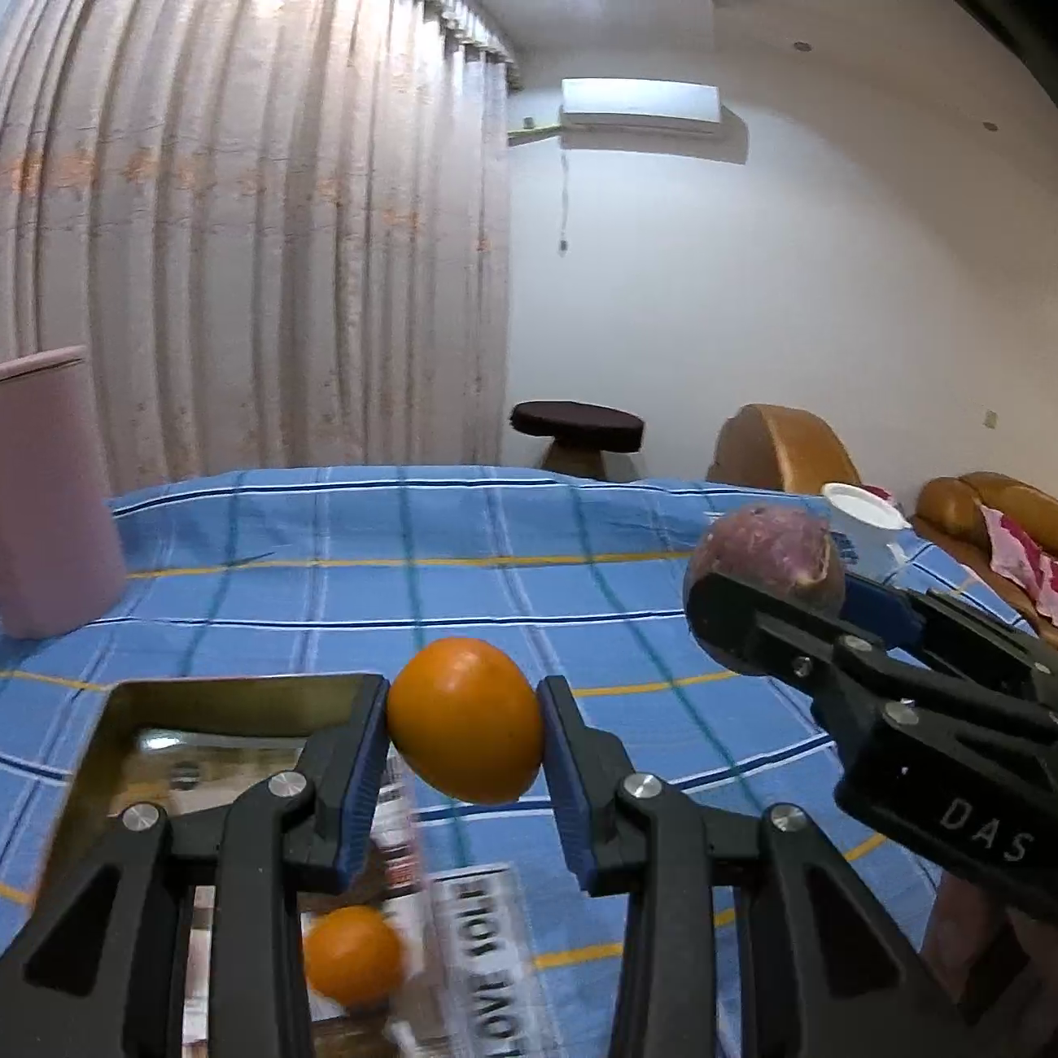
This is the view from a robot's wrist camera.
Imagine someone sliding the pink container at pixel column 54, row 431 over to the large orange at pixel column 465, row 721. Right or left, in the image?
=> right
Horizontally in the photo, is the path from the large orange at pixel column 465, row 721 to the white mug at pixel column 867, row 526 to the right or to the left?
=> right
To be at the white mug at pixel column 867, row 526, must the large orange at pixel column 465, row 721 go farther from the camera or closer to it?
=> farther
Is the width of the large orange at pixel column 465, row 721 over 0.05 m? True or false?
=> false
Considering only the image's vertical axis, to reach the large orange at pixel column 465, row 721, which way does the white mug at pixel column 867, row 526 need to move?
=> down
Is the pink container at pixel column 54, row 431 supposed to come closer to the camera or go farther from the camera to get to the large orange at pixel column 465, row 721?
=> closer
